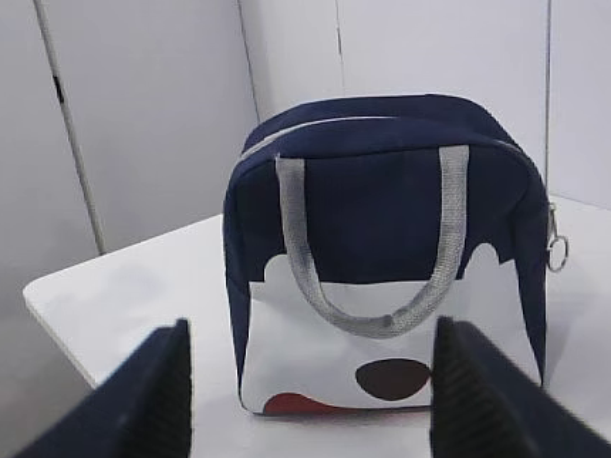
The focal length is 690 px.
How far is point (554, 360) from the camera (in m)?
0.58
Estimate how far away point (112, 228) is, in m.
1.27
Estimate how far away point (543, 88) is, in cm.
87.7
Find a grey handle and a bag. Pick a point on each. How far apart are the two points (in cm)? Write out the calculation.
Grey handle: at (414, 313), depth ≈ 44.5 cm
Bag: at (382, 216), depth ≈ 46.8 cm
Difference across the image ≈ 6.4 cm
Depth difference = 46.8 − 44.5 = 2.3 cm
Distance = √(difference across the image² + depth difference²) = √(6.4² + 2.3²) = 6.8 cm
